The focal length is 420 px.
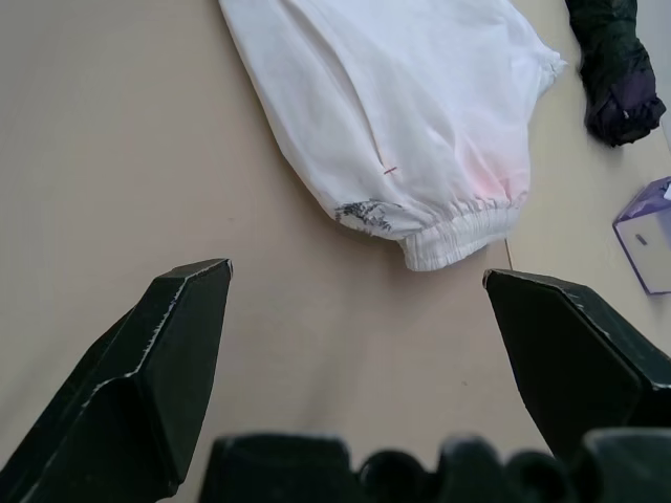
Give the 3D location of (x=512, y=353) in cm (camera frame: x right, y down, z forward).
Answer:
(4.0, 2.3, 9.2)

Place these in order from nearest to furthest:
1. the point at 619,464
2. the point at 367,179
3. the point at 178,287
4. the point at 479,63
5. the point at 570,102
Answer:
the point at 619,464 → the point at 178,287 → the point at 367,179 → the point at 479,63 → the point at 570,102

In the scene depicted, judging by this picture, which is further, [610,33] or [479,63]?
[610,33]

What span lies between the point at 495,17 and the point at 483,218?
0.205 meters

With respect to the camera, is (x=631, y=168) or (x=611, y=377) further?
(x=631, y=168)

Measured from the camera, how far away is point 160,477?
65 millimetres

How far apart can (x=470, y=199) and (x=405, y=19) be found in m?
0.147

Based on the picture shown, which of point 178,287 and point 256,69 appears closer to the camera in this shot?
point 178,287

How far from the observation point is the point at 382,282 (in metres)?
0.244

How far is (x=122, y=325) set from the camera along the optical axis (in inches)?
2.50

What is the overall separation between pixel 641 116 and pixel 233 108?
1.435ft

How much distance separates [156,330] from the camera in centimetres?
6.3

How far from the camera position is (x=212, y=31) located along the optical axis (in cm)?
23.7

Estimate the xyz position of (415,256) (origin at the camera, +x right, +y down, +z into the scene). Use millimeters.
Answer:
(46, 4, 232)

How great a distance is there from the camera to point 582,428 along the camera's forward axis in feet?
0.224

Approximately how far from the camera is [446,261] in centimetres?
23.6

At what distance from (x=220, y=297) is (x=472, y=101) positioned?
286 millimetres

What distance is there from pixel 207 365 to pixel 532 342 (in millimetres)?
64

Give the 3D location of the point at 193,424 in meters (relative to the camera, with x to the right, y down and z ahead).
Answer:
(-0.024, 0.031, 0.072)

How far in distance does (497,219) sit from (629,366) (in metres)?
0.222

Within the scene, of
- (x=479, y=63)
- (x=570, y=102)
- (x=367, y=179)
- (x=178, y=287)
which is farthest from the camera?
(x=570, y=102)

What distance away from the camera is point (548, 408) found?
0.253 ft

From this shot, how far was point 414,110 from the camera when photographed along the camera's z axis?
0.791ft
